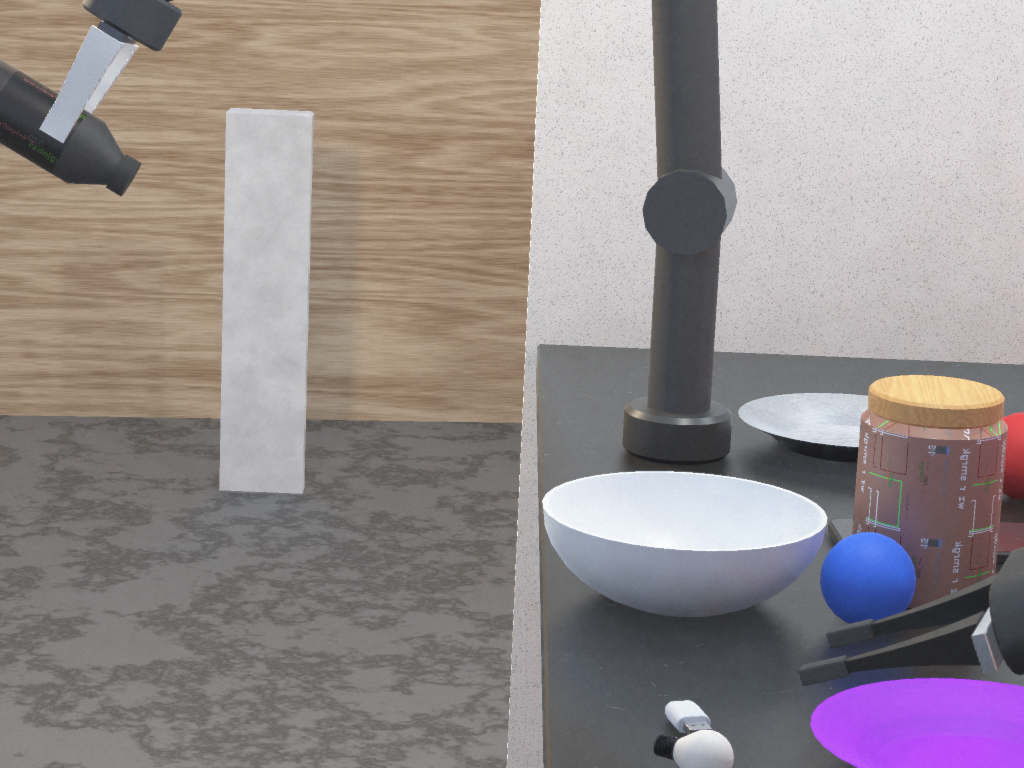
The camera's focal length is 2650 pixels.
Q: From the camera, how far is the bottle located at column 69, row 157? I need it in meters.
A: 1.99 metres
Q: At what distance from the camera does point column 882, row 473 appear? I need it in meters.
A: 1.60 metres
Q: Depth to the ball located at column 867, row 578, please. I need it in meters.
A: 1.56 metres
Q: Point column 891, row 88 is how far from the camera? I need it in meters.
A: 2.26 metres
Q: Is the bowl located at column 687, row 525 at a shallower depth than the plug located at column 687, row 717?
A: nope
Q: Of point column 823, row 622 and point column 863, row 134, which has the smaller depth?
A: point column 823, row 622
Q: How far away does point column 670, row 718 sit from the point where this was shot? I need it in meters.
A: 1.41 metres
